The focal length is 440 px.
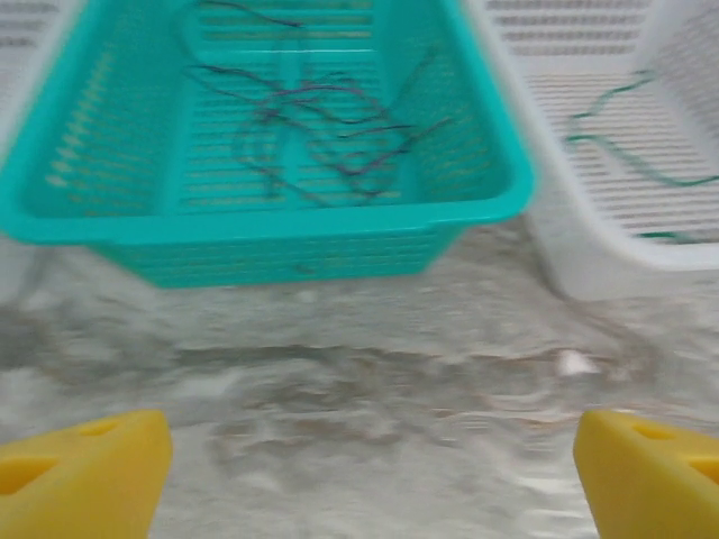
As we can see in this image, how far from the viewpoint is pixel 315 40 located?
448 millimetres

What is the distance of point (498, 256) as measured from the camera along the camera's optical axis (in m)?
0.32

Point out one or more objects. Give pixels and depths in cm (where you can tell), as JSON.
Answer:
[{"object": "green cable", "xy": [629, 152]}, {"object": "teal basket", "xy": [270, 225], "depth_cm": 19.6}]

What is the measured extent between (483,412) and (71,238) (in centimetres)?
23.0

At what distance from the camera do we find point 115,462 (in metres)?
0.08

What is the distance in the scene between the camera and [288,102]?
0.41 meters

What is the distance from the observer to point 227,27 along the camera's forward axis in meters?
0.43

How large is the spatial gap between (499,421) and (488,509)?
4.8 cm

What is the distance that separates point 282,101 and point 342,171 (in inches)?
4.19

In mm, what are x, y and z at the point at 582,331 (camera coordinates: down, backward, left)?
(41, -291, -145)

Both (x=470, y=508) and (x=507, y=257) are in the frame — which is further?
(x=507, y=257)

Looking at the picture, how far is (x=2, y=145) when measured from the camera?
0.21m

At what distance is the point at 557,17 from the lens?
1.396 ft

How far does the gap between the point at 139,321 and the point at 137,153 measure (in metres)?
0.12

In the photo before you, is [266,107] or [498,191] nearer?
[498,191]

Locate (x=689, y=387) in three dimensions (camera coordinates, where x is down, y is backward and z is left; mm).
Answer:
(74, -273, -203)

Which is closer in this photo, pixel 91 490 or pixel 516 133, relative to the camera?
pixel 91 490

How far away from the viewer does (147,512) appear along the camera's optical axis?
8.7 centimetres
